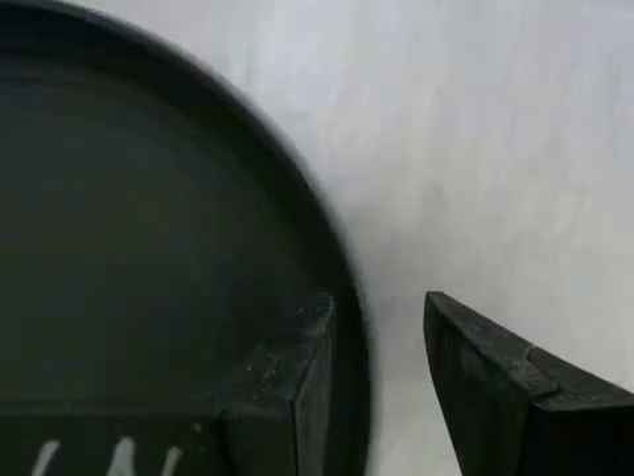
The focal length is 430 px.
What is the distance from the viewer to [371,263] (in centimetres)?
12.8

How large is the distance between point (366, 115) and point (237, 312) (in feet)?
0.233

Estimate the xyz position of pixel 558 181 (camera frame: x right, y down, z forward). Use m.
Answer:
(0.075, -0.018, 0.129)

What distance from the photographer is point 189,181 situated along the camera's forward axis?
0.131 metres

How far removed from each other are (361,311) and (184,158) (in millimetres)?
70

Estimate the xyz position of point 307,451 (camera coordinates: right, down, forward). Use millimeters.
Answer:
(-2, 36, 72)

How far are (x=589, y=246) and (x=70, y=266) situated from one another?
15.9 centimetres

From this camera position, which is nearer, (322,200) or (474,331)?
(474,331)

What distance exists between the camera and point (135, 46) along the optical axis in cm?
13.1

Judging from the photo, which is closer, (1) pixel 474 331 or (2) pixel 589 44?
(1) pixel 474 331

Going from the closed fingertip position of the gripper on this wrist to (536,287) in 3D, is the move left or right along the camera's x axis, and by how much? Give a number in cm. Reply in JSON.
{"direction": "right", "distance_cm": 5.1}

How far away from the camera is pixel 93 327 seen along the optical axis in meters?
0.131

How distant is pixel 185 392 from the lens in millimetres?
129

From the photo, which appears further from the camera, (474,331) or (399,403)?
(399,403)

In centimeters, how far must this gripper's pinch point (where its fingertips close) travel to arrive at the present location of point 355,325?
2.1

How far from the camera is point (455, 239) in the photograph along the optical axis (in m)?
0.128

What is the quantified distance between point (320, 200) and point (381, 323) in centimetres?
4.1

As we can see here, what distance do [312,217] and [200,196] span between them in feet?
0.113

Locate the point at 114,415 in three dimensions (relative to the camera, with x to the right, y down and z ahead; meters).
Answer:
(-0.016, 0.014, 0.035)

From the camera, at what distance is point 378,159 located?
12.8 centimetres

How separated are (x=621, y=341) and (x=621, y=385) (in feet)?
0.045

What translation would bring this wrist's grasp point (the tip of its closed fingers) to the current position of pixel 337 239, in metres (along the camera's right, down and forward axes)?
(-0.010, -0.019, 0.021)

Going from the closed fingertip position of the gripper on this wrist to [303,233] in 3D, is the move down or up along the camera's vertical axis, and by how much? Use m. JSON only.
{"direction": "up", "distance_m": 0.021}

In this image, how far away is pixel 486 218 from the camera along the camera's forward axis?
0.420ft

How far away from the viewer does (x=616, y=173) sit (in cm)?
12.9
